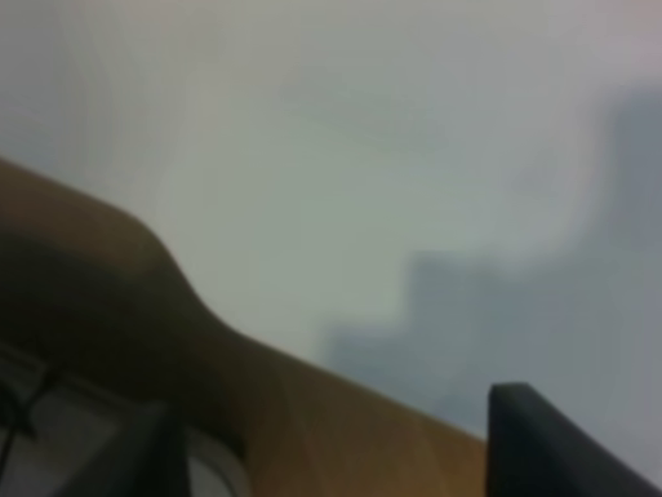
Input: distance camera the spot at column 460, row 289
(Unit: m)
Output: 0.307m
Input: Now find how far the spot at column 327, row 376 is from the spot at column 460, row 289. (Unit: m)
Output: 0.063m
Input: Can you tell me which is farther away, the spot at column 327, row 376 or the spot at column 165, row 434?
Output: The spot at column 327, row 376
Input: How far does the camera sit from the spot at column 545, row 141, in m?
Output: 0.307m
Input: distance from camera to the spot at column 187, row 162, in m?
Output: 0.308m
